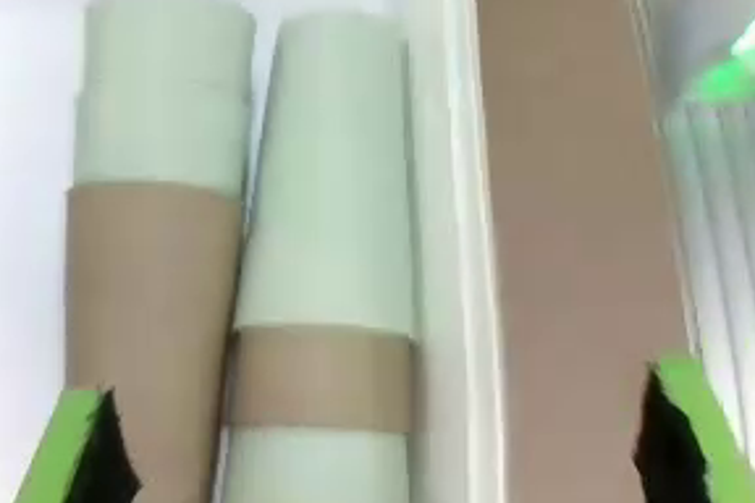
Which side of the mint cup @ (326, 260), left or right in the camera view, faces away from the brown cup @ (153, 247)?
right
Suppose the brown cup @ (153, 247) and the mint cup @ (326, 260) swapped spots. In the image, which side of the brown cup @ (153, 247) would the mint cup @ (326, 260) then be on: right or left?
left
